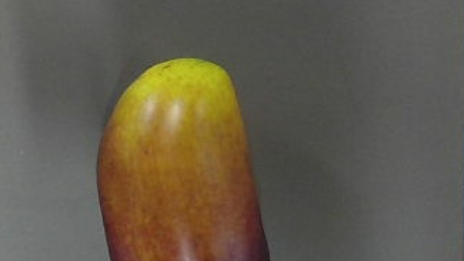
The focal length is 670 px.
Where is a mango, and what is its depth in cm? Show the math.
Position in the image: (184, 213)
Edges: (104, 228), (257, 199)
Span in the image = sqrt((257 - 104)^2 + (228 - 199)^2) = 156 px
Physical span ≈ 6.4 cm
Distance = focal length * physical span / span in the image = 670 * 6.4 / 156 = 27.5 cm
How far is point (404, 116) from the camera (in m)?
0.302
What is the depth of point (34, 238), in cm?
31.3
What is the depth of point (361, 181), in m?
0.309
